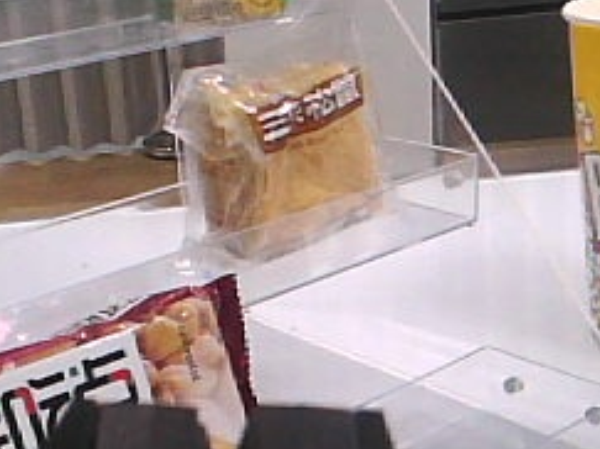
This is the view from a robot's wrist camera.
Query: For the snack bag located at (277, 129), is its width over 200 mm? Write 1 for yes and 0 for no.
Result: 0
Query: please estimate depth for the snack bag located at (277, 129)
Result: The camera is 483 mm from the snack bag located at (277, 129).
